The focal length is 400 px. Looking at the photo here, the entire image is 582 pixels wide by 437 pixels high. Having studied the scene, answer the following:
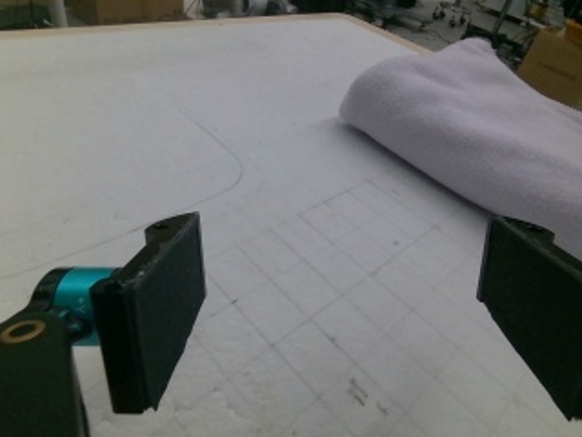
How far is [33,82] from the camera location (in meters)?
0.256

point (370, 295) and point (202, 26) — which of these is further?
point (202, 26)

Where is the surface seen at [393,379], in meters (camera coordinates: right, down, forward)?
(0.038, 0.059, 0.142)

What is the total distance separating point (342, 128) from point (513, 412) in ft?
0.657

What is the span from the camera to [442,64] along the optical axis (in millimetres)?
278

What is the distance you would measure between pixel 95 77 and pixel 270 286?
0.210m

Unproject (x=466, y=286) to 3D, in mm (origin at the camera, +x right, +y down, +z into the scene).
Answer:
(83, 32, 183)

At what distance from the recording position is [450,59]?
290mm

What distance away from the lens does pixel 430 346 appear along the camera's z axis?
155 millimetres

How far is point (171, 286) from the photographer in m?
0.082

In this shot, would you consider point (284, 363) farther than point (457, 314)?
No

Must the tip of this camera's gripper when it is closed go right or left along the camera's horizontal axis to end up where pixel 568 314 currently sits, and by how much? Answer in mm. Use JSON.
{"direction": "right", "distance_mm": 37}

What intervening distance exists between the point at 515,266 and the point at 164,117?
0.223 m

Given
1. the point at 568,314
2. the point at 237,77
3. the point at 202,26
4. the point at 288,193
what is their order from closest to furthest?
the point at 568,314 → the point at 288,193 → the point at 237,77 → the point at 202,26

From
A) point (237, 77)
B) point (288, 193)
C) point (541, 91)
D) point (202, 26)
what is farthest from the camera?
point (541, 91)

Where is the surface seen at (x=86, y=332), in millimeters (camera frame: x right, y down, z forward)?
(-38, 21, 74)

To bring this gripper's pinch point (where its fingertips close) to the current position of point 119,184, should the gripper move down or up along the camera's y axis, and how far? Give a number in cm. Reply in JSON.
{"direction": "up", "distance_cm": 2.4}

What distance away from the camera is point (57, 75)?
10.62 inches

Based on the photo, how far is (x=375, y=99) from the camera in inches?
9.99

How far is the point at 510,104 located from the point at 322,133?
12.9 cm

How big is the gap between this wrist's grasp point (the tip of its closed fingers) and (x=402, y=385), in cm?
6.6

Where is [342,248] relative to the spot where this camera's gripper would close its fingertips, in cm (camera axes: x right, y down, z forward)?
(1.2, 0.7, 7.6)

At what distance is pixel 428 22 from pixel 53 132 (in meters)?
3.780

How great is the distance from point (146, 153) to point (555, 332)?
0.204 m

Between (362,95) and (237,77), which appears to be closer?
(362,95)

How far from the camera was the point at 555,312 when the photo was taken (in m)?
0.073

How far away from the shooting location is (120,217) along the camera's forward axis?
0.180 metres
